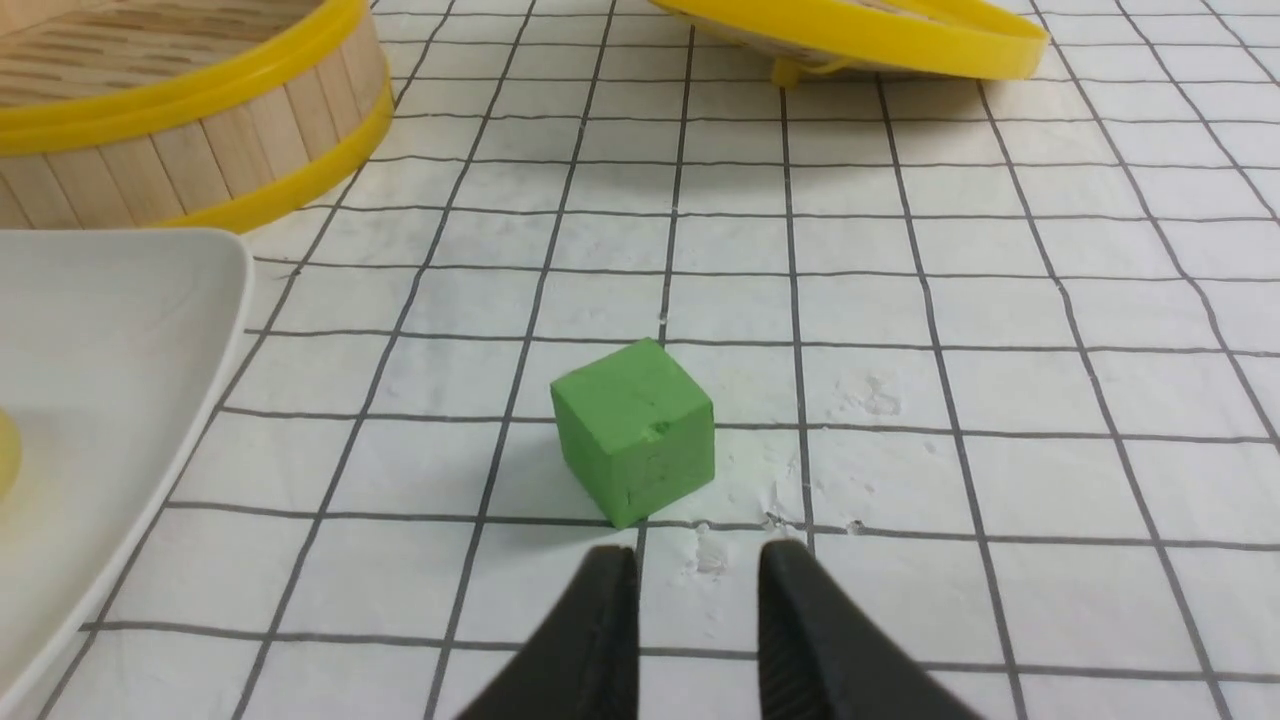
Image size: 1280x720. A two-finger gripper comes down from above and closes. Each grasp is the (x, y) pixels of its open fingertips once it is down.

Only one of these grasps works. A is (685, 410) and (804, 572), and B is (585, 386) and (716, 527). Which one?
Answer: B

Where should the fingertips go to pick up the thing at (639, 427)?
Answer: [[521, 542], [695, 364]]

